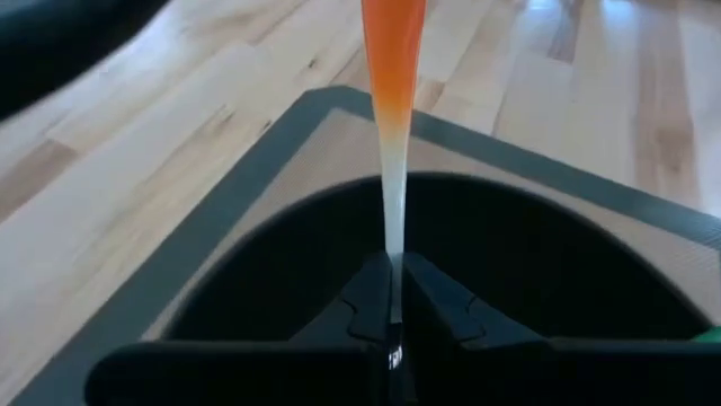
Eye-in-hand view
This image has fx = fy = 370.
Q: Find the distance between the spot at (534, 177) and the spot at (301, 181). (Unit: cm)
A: They're about 14.5 cm apart.
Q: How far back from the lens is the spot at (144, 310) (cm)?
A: The camera is 16.7 cm from the spot at (144, 310).
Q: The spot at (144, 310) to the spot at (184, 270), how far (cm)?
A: approx 2.4 cm
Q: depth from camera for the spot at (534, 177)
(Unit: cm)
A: Roughly 22.8 cm from the viewpoint.
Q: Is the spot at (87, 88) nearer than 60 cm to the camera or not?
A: yes
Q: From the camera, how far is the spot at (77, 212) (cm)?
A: The depth is 19.6 cm.
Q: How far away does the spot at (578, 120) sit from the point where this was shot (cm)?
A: I'd estimate 26.4 cm.
